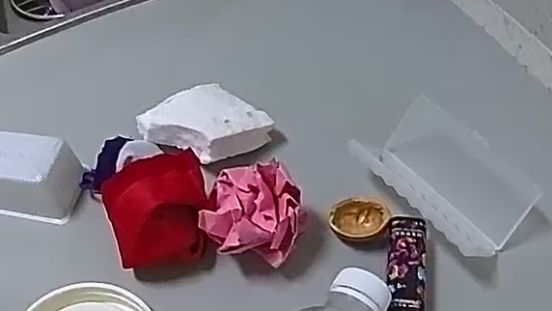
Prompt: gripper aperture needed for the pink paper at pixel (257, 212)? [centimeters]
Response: Approx. 5.7 cm.

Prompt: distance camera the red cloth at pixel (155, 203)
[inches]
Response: Approx. 12.7 in.

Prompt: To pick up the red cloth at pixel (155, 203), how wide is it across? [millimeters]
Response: Approx. 57 mm.

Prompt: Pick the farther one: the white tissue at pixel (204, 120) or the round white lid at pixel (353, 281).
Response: The white tissue.

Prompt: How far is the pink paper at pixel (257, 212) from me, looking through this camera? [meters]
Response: Approx. 0.344 m.

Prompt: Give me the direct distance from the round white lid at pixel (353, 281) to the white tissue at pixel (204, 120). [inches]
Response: Approx. 6.0 in.

